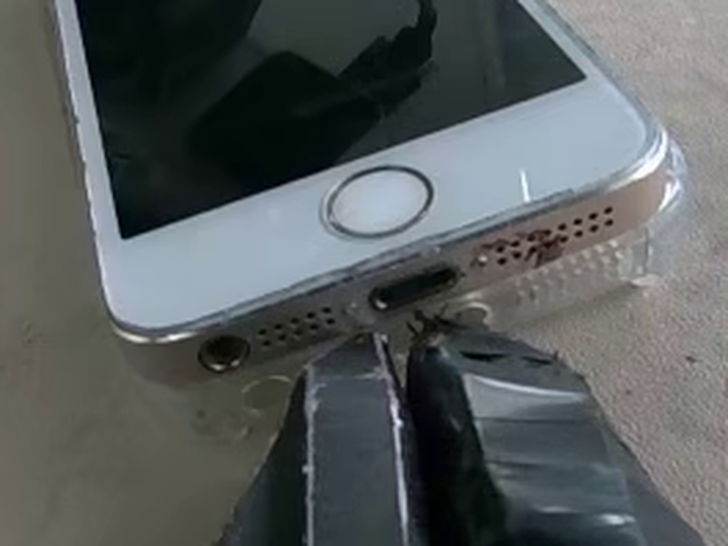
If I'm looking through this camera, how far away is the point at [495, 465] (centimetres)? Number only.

6.9

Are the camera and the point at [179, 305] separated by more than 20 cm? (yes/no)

no

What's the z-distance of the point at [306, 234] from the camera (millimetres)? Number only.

108

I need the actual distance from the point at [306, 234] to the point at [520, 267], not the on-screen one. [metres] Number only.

0.022

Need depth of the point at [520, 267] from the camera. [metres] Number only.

0.109

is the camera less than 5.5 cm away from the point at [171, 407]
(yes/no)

no

